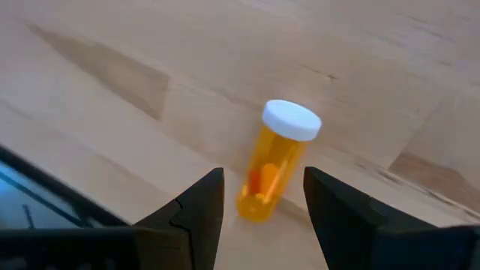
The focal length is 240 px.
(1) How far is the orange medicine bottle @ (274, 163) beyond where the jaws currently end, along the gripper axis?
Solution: Roughly 1.7 cm
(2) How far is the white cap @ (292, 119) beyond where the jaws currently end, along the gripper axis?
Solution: Roughly 1.0 cm
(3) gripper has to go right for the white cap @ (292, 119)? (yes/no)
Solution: Yes
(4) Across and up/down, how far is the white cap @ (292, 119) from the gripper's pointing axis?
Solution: Right by 1.1 cm, then up by 2.4 cm
